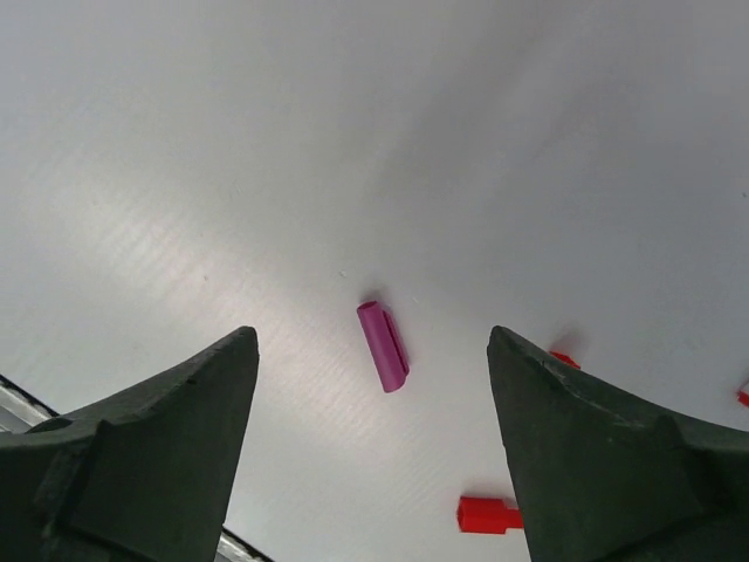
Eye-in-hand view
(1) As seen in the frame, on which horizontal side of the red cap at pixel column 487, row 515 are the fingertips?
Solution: Left.
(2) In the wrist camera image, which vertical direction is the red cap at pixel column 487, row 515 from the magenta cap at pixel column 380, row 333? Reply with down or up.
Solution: Down.
